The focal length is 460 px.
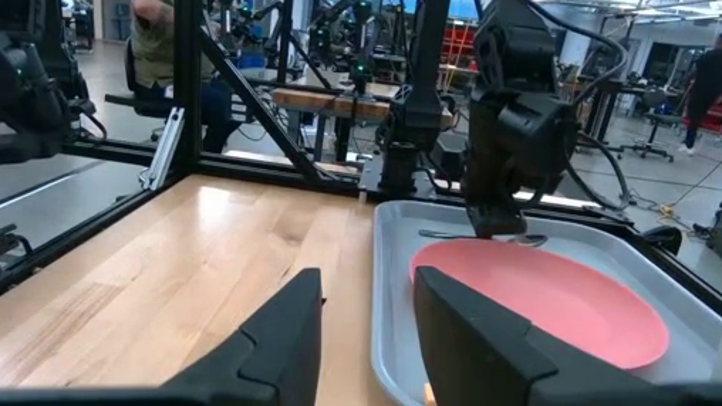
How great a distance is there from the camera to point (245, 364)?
0.061 metres

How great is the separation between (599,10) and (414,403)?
5.209m

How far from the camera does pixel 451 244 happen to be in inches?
22.60

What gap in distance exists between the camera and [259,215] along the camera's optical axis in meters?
0.621

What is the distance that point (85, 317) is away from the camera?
1.206ft

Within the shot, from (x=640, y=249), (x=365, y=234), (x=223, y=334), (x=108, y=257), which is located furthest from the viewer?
(x=640, y=249)

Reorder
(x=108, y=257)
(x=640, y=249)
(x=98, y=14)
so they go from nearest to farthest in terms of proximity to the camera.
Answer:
(x=108, y=257) < (x=640, y=249) < (x=98, y=14)

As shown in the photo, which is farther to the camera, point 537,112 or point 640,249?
point 640,249

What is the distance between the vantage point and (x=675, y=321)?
50.0 cm

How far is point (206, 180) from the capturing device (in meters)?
0.721

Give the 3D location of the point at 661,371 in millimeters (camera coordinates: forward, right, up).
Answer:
(410, 259, -146)

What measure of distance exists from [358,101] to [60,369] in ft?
4.548

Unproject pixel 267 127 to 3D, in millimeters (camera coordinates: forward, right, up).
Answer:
(761, -155, 125)

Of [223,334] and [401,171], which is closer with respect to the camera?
[223,334]

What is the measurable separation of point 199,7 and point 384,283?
19.99 inches

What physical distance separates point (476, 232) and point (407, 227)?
0.412ft

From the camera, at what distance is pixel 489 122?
0.533m

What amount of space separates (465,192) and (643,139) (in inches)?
203.14

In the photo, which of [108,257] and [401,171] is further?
[401,171]

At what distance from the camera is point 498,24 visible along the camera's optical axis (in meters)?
0.500

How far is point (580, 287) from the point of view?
1.750 ft

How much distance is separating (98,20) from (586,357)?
524.4cm

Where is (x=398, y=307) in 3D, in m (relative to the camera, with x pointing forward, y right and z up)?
(0.453, 0.036, -0.102)
